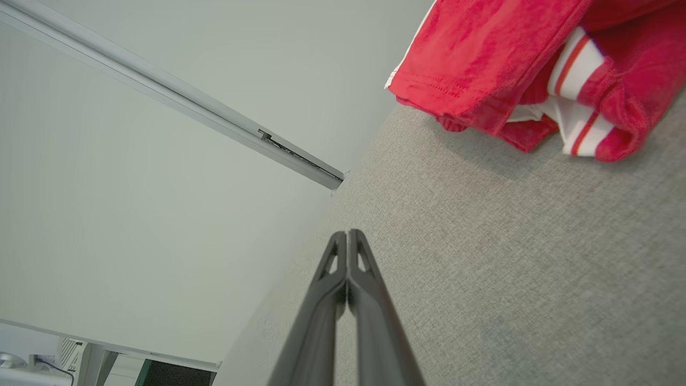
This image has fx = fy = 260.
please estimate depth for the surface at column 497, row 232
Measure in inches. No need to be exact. ~7 in
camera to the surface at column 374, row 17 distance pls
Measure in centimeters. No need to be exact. ~59 cm
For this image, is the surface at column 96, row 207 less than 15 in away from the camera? no
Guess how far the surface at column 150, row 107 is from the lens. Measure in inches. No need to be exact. ~25 in
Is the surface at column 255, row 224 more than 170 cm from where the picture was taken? no
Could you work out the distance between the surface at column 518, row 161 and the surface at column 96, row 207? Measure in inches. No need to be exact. ~40 in
